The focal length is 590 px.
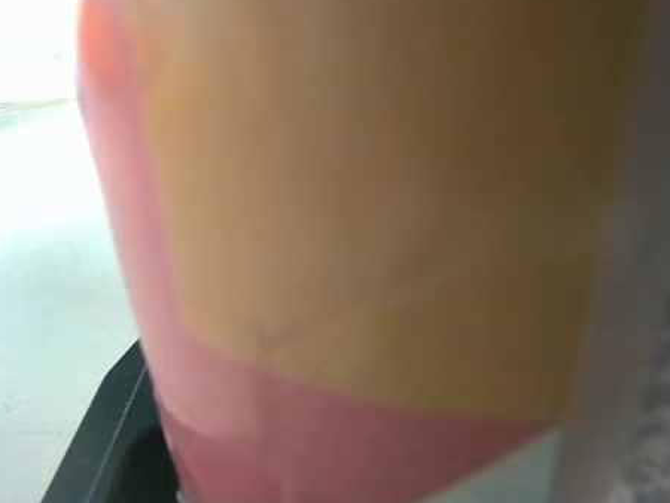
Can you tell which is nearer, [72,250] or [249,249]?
[249,249]

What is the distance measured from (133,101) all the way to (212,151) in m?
0.01

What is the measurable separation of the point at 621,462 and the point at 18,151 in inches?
10.12

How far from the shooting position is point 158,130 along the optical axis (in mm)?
62

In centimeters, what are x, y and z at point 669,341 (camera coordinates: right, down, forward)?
(2.9, 0.8, 4.9)

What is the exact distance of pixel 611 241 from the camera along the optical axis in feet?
0.15

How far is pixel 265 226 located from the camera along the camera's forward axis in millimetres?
56

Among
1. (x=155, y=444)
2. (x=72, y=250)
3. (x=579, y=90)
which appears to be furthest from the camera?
(x=72, y=250)

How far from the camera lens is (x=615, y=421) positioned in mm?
52

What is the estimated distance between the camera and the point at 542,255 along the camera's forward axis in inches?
1.85

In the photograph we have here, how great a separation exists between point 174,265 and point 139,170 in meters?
0.01

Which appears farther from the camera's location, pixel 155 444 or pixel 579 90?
pixel 155 444

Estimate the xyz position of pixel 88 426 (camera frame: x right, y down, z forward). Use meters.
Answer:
(-0.045, 0.032, 0.112)

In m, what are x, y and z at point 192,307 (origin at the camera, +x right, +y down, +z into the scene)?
(-0.015, 0.006, 0.063)

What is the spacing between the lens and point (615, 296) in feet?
0.16

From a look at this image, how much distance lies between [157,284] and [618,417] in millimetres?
49

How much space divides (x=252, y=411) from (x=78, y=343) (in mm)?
93

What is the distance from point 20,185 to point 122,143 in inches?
6.99

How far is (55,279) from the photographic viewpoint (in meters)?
0.16

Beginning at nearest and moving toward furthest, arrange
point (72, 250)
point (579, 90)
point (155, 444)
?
point (579, 90)
point (155, 444)
point (72, 250)

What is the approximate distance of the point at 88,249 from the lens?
0.18 metres

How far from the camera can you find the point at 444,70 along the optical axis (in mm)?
47
